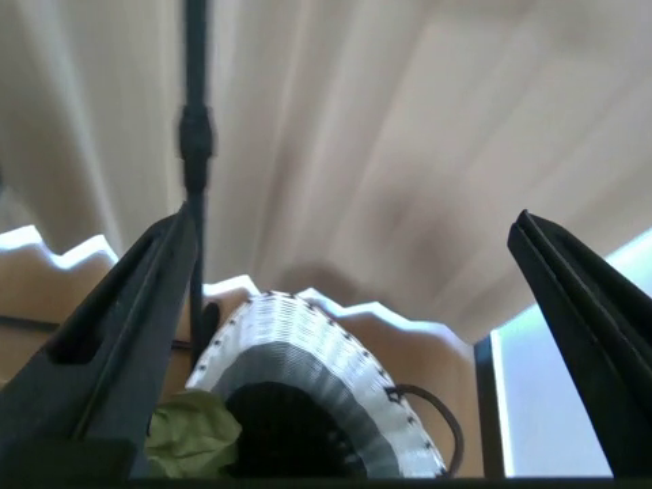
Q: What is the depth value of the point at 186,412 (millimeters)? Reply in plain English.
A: Measured from the camera, the point at 186,412 is 497 millimeters away.
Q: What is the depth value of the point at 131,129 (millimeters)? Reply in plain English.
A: Measured from the camera, the point at 131,129 is 651 millimeters away.
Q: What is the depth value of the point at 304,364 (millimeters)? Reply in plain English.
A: Measured from the camera, the point at 304,364 is 775 millimeters away.
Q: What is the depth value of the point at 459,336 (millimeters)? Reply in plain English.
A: Measured from the camera, the point at 459,336 is 1199 millimeters away.
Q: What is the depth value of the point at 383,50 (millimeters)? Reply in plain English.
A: Measured from the camera, the point at 383,50 is 529 millimeters away.
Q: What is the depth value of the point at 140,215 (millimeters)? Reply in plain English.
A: Measured from the camera, the point at 140,215 is 860 millimeters away.
